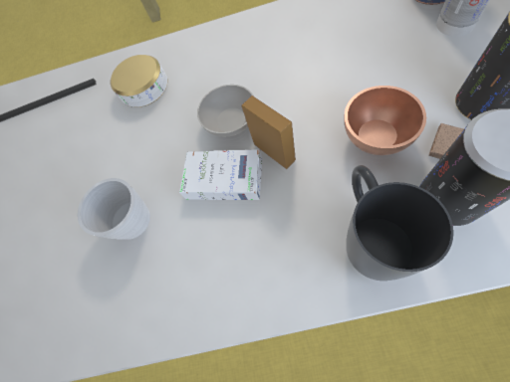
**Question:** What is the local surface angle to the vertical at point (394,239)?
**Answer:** 90°

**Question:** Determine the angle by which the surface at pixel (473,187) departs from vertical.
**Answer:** 0°

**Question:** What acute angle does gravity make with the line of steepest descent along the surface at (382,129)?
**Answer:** 90°

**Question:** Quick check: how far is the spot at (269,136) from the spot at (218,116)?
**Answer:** 5.1 inches

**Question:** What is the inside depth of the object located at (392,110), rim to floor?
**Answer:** 1.5 inches

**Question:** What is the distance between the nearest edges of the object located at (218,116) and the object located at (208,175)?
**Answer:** 0.9 inches

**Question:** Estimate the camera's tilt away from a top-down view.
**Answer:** 26°

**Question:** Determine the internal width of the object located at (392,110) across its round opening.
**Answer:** 3.2 inches

